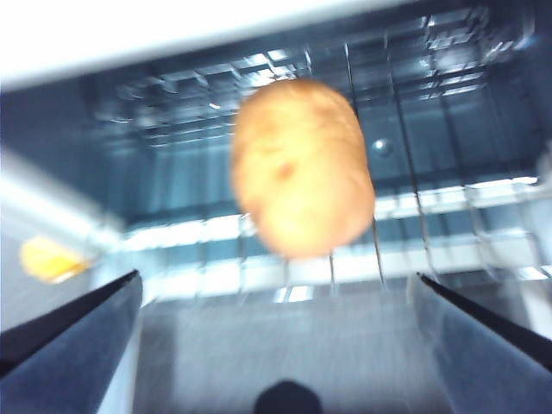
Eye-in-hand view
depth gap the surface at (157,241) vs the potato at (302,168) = 9.0 cm
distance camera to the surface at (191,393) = 25.8 cm
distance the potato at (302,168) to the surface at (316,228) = 2.5 cm
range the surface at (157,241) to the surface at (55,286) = 12.1 cm
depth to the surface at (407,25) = 24.8 cm
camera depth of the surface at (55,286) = 30.9 cm
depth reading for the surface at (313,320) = 25.8 cm
